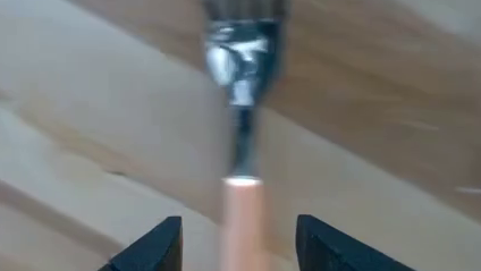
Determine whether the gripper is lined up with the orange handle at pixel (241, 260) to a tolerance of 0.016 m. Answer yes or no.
no
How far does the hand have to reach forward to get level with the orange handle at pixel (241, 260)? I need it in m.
0.03 m from the fingertips.
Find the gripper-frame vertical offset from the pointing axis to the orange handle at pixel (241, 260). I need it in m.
Move 0.03 m down.
